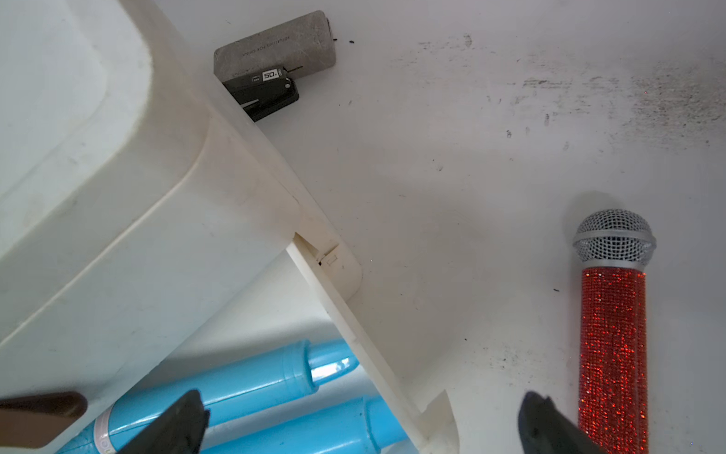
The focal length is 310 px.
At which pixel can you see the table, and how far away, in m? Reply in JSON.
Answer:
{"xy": [462, 149], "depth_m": 0.337}

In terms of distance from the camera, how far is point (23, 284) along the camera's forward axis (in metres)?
0.092

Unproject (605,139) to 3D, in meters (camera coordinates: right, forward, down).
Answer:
(0.237, 0.310, -0.080)

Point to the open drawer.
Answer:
[352,333]

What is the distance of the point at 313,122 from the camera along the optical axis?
0.390m

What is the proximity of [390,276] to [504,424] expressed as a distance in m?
0.146

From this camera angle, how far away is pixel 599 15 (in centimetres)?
35.7

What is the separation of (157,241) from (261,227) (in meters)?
0.042

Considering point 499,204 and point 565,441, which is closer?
point 565,441

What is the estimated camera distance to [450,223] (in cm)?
31.4

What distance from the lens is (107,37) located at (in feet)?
0.291

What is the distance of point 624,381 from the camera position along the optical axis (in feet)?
0.705

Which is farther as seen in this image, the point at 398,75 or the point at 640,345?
the point at 398,75

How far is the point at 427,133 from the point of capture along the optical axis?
0.352m

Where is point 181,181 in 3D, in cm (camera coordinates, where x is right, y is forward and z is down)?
(-5.8, 9.9, -1.4)

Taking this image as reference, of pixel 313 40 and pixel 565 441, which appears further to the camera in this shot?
pixel 313 40

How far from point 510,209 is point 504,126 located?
0.089m

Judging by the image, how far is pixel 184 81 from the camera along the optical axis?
0.095 m

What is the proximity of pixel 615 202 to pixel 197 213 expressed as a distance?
34.1cm
